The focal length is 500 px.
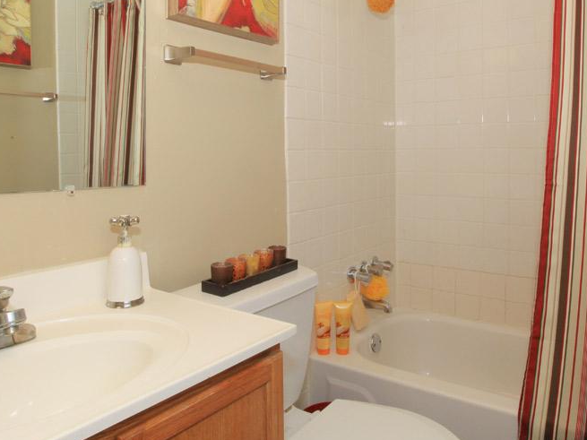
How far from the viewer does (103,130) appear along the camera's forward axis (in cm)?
121

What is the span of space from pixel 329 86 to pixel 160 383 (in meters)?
1.44

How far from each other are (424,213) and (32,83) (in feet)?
6.01

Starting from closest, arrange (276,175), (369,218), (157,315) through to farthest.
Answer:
(157,315) → (276,175) → (369,218)

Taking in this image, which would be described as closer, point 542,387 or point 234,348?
point 234,348

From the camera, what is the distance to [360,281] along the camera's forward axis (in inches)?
86.4

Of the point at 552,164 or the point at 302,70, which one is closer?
the point at 552,164

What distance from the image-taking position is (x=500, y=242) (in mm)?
2212

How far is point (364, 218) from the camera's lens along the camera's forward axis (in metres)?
2.24

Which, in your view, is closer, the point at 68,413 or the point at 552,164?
the point at 68,413

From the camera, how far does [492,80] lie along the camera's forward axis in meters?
2.14

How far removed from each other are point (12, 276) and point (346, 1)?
1625 mm

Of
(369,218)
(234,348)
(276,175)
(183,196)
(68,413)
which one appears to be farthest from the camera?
(369,218)

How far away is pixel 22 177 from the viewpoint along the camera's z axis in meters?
1.08

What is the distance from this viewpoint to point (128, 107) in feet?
4.14

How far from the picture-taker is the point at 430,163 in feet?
7.79

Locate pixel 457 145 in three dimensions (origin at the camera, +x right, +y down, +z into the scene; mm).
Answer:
(779, -355, 2277)

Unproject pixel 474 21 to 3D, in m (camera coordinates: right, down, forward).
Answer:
(0.84, -0.92, 2.15)

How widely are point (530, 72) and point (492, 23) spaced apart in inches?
11.3

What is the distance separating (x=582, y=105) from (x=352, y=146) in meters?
0.95

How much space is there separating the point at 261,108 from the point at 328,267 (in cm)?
73

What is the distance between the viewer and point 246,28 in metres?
1.52

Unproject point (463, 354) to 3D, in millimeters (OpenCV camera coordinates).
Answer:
(767, 591, 2253)
